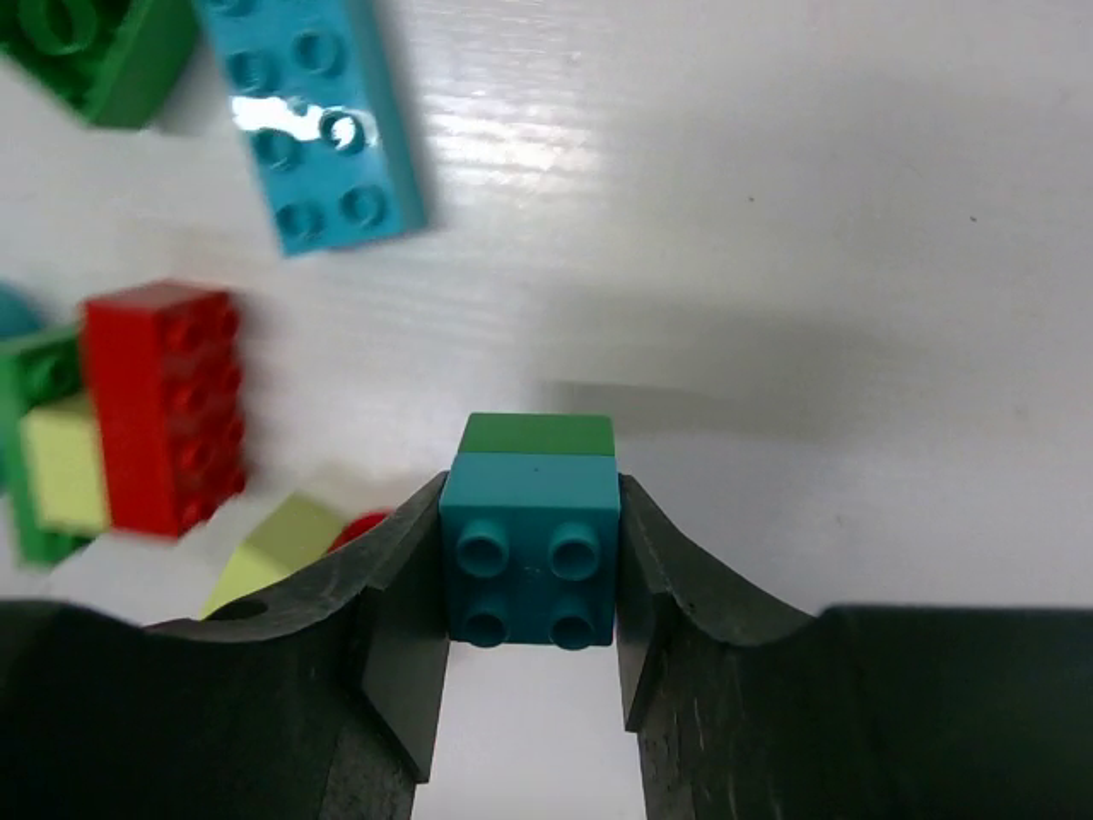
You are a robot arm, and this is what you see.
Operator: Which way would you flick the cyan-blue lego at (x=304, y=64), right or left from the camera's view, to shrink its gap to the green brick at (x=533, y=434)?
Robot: Right.
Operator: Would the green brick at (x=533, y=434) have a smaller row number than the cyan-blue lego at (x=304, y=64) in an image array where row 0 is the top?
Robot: No.
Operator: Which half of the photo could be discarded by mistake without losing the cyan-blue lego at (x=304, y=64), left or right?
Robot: Right.
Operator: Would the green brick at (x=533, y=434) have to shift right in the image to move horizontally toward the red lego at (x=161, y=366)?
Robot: No.
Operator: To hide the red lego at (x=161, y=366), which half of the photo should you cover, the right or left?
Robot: Left.
